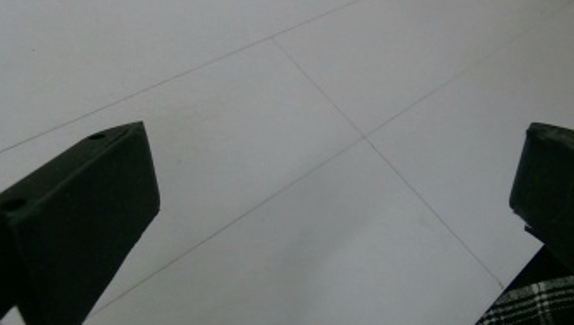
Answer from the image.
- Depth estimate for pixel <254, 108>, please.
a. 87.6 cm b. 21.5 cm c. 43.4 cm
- b.
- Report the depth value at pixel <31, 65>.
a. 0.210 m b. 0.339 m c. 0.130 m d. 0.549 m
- a.
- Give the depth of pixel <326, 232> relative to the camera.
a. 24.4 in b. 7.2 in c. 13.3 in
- b.
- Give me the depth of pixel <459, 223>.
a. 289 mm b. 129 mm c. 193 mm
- c.
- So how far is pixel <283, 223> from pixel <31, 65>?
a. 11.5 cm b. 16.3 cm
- b.
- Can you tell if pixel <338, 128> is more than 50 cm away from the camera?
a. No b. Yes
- a.
